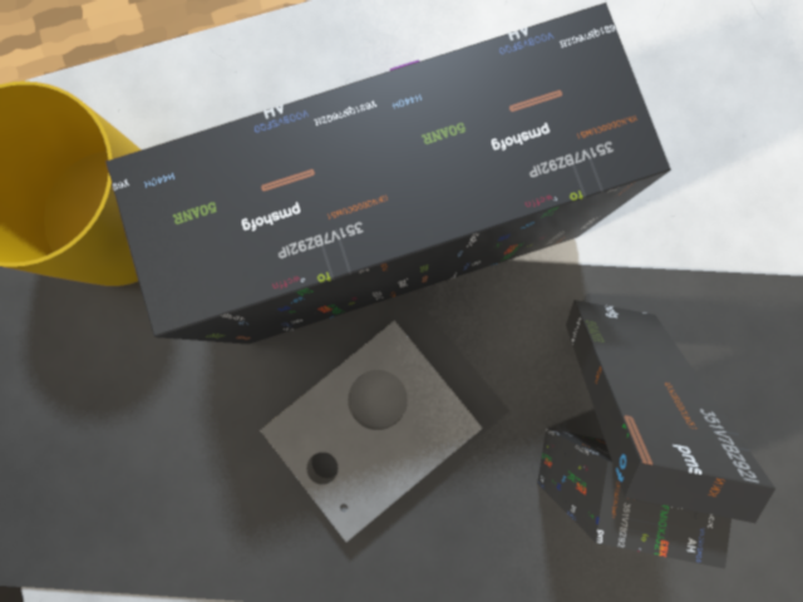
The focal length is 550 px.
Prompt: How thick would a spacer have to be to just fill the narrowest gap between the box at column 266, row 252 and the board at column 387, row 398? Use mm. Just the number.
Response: 16

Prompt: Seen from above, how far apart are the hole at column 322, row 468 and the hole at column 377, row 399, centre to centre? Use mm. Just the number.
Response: 54

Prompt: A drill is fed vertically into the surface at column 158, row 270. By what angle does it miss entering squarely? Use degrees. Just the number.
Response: 0

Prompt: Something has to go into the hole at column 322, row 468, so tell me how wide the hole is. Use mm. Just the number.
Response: 20

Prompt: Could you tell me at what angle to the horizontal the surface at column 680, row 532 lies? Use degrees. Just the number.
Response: 0

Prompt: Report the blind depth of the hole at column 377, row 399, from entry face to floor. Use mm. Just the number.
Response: 15

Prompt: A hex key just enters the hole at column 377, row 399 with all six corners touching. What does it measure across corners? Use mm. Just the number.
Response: 37

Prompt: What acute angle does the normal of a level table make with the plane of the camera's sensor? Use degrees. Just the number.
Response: 84

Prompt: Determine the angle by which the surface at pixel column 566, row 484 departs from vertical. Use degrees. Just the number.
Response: 0

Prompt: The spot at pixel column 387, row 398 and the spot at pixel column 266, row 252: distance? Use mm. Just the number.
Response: 157

